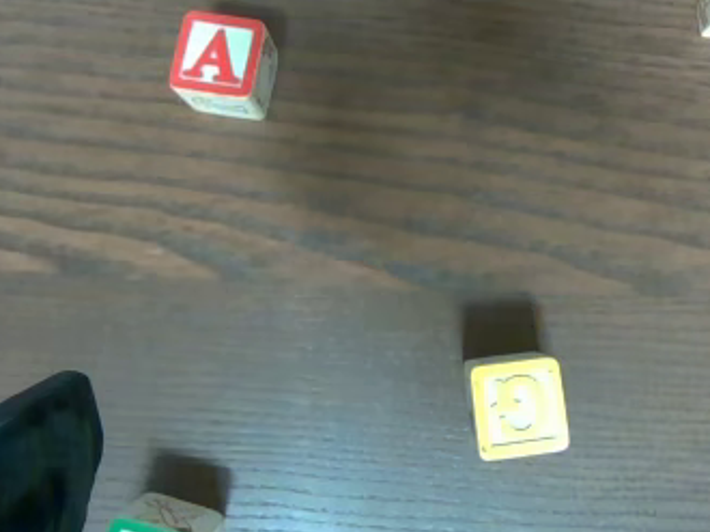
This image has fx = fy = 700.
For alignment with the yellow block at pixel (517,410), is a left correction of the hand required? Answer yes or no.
no
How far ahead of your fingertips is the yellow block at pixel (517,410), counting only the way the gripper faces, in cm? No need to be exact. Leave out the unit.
10
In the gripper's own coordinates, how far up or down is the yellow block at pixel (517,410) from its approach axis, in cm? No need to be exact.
down 10
